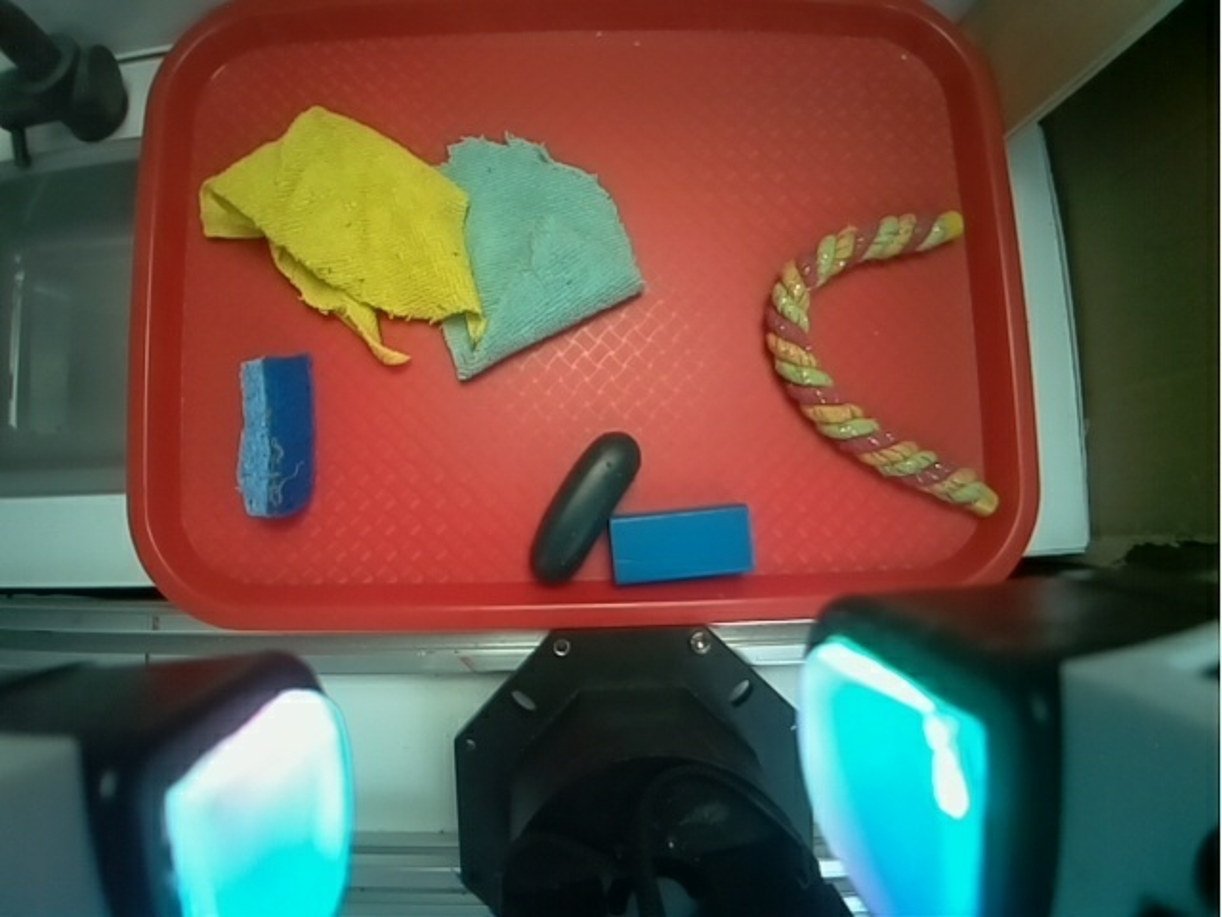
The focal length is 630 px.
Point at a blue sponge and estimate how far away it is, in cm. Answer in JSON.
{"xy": [275, 434], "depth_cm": 26.1}
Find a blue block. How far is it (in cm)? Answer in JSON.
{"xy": [682, 543], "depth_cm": 26.3}
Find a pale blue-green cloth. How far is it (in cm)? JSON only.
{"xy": [543, 237], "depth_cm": 27.6}
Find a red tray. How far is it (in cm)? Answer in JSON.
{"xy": [764, 113], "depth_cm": 28.8}
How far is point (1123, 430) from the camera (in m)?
0.27
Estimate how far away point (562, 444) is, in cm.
27.9
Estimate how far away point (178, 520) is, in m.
0.28
